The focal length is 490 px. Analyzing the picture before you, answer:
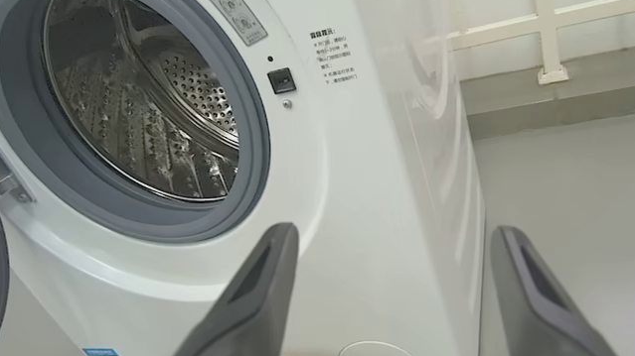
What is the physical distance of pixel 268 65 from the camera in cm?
42.2

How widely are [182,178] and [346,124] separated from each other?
325mm

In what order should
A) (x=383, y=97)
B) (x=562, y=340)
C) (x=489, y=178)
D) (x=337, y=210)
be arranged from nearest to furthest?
(x=562, y=340)
(x=383, y=97)
(x=337, y=210)
(x=489, y=178)

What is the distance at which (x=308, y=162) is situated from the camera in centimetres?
46.5

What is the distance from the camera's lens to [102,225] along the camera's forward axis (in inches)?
23.53

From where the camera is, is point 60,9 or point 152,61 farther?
point 152,61

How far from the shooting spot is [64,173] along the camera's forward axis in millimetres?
588

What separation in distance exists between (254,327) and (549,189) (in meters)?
0.916

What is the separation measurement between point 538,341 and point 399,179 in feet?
1.149

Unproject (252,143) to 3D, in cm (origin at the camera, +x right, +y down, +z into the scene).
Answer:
(-6.0, -3.3, 46.8)

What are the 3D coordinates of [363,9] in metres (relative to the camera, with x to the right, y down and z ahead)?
(0.034, -0.127, 0.361)

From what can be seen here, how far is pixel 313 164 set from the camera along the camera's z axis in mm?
464

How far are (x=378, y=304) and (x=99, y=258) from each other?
351 millimetres

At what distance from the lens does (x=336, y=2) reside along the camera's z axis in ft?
1.166

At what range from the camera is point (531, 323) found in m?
0.078

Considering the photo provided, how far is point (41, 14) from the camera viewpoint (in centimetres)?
51.6

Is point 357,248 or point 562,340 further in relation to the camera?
point 357,248

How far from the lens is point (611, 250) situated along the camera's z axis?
0.698 metres

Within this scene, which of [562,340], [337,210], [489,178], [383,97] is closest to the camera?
[562,340]

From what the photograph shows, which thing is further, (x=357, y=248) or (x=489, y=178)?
(x=489, y=178)

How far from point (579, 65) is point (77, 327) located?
115.2 cm

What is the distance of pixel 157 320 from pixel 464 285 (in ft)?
1.274

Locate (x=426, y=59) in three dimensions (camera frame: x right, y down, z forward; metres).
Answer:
(0.123, -0.135, 0.538)
